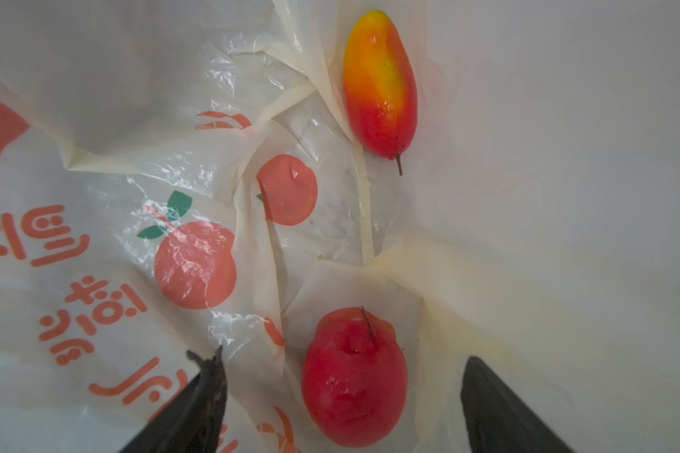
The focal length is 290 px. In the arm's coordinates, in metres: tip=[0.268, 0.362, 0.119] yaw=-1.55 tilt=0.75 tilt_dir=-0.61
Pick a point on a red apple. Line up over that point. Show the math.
Red apple: at (353, 382)
Spot straight below the gripper: (273, 314)
Error right in the image: about 0.037 m
Error up in the image: about -0.032 m
Image right, in the arm's axes = (cos(yaw), sin(yaw)) = (cos(-1.55), sin(-1.55)) = (0.021, -1.000)
Image up, in the arm's axes = (-sin(yaw), cos(yaw)) = (1.000, 0.021)
Move = error right * image right + error up * image up = 0.037 * (0.021, -1.000) + (-0.032) * (1.000, 0.021) = (-0.031, -0.038) m
Goal = tip + move = (0.268, 0.362) + (-0.031, -0.038) = (0.237, 0.324) m
Distance to move = sqrt((-0.031)^2 + (-0.038)^2) = 0.049 m
Lined up already (within 0.02 m)? 0.049 >= 0.02, so no
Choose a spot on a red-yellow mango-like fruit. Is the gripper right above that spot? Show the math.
Red-yellow mango-like fruit: at (380, 82)
Spot straight below the gripper: (273, 314)
Error right in the image: about 0.053 m
Error up in the image: about 0.134 m
Image right, in the arm's axes = (cos(yaw), sin(yaw)) = (cos(-1.55), sin(-1.55)) = (0.021, -1.000)
Image up, in the arm's axes = (-sin(yaw), cos(yaw)) = (1.000, 0.021)
Move = error right * image right + error up * image up = 0.053 * (0.021, -1.000) + 0.134 * (1.000, 0.021) = (0.135, -0.050) m
Goal = tip + move = (0.268, 0.362) + (0.135, -0.050) = (0.403, 0.312) m
Distance to move = sqrt(0.135^2 + (-0.050)^2) = 0.144 m
Lined up (within 0.02 m)? 0.144 >= 0.02, so no
